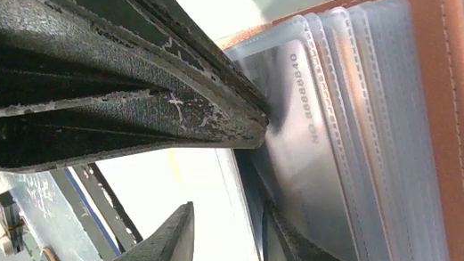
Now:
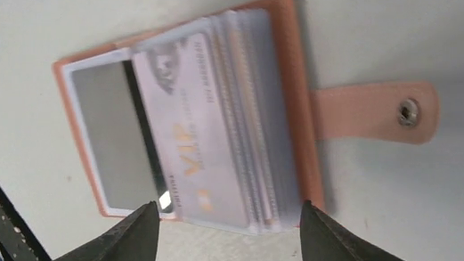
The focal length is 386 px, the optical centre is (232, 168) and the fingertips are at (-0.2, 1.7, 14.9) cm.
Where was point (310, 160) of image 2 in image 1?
out of view
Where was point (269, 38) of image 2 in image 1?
[407, 44]
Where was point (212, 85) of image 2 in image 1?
[316, 117]
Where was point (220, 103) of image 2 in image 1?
[329, 146]
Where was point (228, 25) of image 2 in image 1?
[335, 30]
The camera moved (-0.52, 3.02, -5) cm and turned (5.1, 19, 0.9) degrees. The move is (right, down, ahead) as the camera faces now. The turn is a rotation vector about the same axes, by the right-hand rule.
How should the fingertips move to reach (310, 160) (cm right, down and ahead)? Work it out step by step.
Match in image 1: out of view, so can't triangulate
Depth by eye ~ 17.1 cm
Right of the camera = (x - centre x) * depth / focal length = (310 - 232) * 17.1 / 386 = 3.5 cm
Down from the camera = (y - centre y) * depth / focal length = (160 - 168) * 17.1 / 386 = -0.4 cm
Offset = (right, down, depth) - fingertips = (3.5, -0.4, 17.1) - (-0.2, 1.7, 14.9) = (3.7, -2.1, 2.2) cm
Would closing now pinch that exact spot? no
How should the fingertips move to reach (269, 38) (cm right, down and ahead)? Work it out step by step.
Match in image 1: (407, 44)
Lens distortion: small
Without the rotation = (407, 44) rotated by (-5.1, -19, -0.9) degrees = (265, 88)
Parallax in y = 88 - 38 = 50 px
Pixels from centre = 88 - 168 = -80 px
Depth = (focal length * move down - pixels from centre * move ahead) / parallax = (386 * 3.02 - (-80) * (-5)) / 50 = (1165.72 - 400) / 50 = 765.72 / 50 = 15.3 cm
Right of the camera = (x - centre x) * depth / focal length = (269 - 232) * 15.3 / 386 = 1.5 cm
Down from the camera = (y - centre y) * depth / focal length = (38 - 168) * 15.3 / 386 = -5.2 cm
Offset = (right, down, depth) - fingertips = (1.5, -5.2, 15.3) - (-0.2, 1.7, 14.9) = (1.7, -6.9, 0.4) cm
Would closing now pinch that exact spot? no
